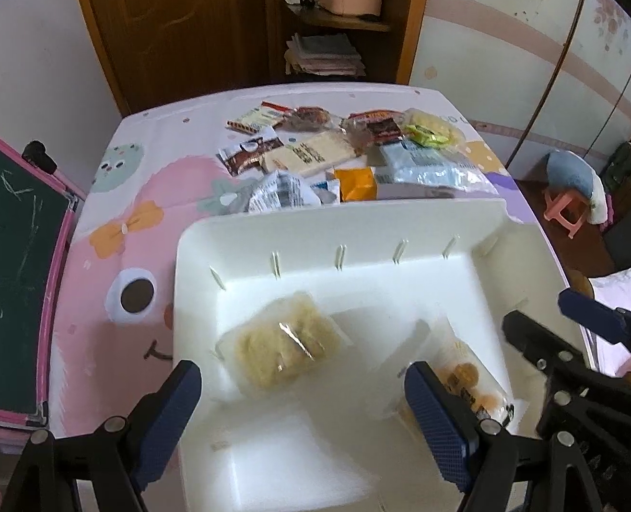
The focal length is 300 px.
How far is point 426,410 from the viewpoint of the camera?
0.287 feet

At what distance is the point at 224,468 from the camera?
174 mm

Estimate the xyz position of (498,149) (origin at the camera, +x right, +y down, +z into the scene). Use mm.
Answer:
(911, -553, 1189)

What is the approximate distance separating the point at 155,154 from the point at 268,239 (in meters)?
0.284

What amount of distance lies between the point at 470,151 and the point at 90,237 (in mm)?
569

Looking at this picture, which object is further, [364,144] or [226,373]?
[364,144]

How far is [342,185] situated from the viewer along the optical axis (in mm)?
326

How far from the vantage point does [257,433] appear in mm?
200

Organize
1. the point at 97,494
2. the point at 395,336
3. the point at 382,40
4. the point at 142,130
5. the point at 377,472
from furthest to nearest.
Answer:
the point at 382,40
the point at 142,130
the point at 395,336
the point at 377,472
the point at 97,494

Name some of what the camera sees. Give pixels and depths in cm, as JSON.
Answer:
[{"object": "white bin", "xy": [339, 222], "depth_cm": 23.8}]

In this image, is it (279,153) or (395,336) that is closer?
(395,336)

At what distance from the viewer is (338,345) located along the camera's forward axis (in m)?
0.238

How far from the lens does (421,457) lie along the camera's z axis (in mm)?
193

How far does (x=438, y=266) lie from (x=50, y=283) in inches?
25.58

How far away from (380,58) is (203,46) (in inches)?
34.07

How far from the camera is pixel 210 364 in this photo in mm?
204

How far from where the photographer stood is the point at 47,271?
1.301 ft

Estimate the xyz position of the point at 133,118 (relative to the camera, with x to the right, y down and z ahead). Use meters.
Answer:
(-0.343, -0.278, 0.443)
